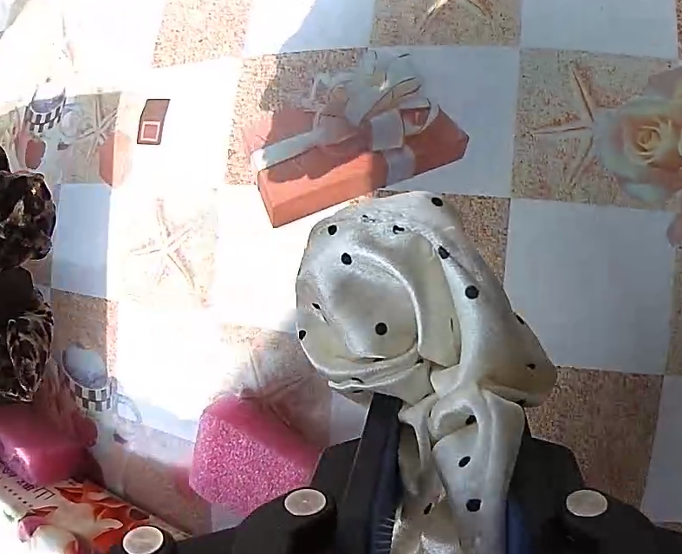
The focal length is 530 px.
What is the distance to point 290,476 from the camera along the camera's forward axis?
20.7 cm

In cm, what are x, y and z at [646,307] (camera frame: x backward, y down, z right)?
(-17.6, 1.2, 11.4)

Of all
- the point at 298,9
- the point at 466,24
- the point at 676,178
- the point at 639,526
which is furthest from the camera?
the point at 298,9

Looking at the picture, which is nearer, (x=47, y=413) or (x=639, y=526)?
(x=639, y=526)

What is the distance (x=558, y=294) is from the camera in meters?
0.19

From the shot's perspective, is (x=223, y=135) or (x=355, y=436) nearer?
(x=355, y=436)

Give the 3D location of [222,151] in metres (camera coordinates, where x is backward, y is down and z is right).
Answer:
(-0.249, -0.059, -0.059)

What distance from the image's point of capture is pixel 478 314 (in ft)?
0.31

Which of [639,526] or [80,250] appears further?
[80,250]

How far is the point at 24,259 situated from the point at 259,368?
11.5cm

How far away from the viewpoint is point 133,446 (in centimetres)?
27.4

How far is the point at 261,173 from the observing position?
0.24m

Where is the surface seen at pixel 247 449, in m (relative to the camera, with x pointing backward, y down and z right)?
(-0.214, 0.071, -0.041)

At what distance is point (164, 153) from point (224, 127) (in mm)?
40

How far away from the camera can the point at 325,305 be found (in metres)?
0.11

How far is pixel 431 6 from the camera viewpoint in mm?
209

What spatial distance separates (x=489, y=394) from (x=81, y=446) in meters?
0.29

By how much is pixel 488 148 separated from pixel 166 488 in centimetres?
23.5

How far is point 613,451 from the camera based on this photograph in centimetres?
18.0

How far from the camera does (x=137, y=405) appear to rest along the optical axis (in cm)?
27.1

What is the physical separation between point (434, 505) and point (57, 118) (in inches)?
12.87

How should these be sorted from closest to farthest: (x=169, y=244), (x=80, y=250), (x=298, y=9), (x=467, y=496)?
(x=467, y=496), (x=298, y=9), (x=169, y=244), (x=80, y=250)

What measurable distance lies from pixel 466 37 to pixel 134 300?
207 mm
